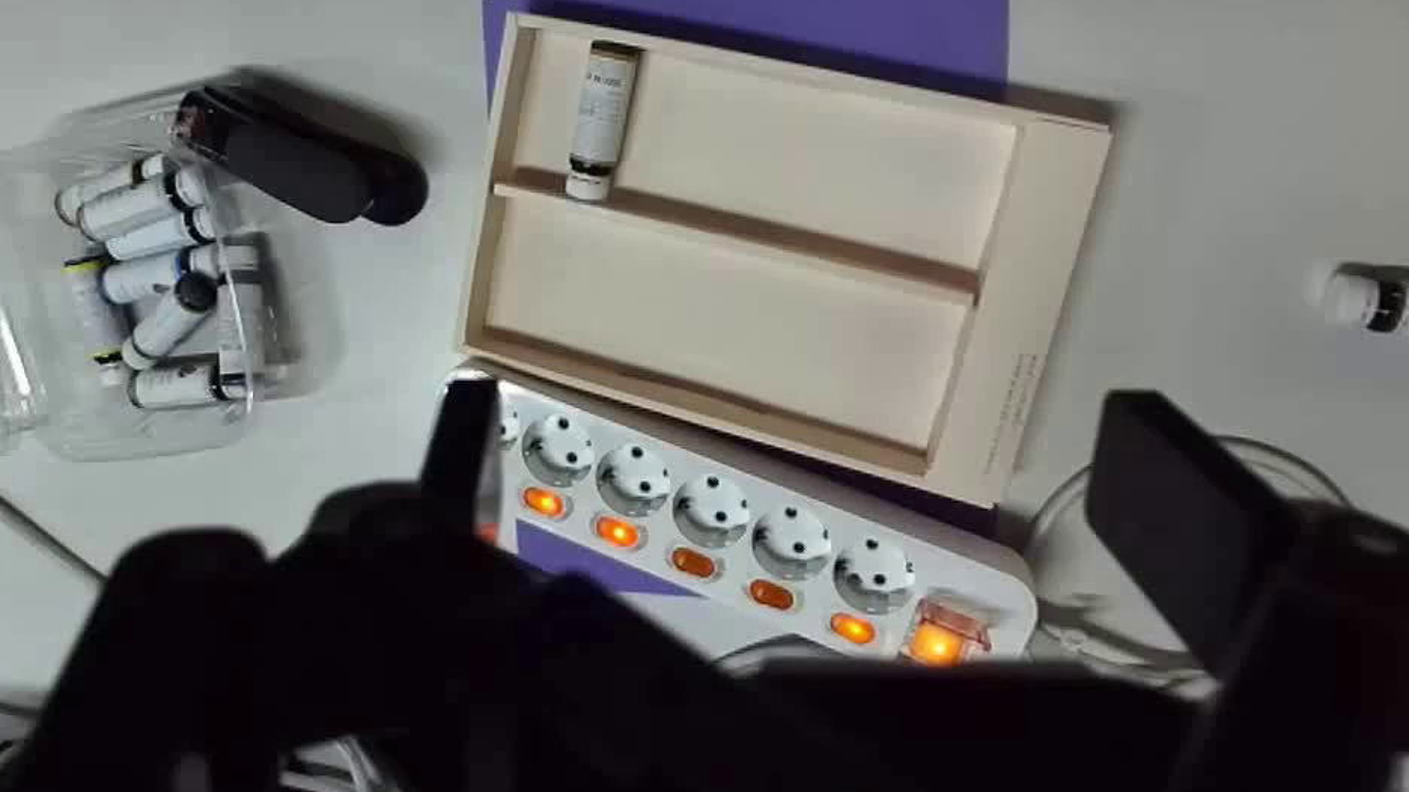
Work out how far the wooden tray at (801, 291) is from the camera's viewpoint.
55.7cm.
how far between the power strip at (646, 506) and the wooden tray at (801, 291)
13.6cm.
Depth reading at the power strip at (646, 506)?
56.9cm.
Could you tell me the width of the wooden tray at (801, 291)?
18.5cm.
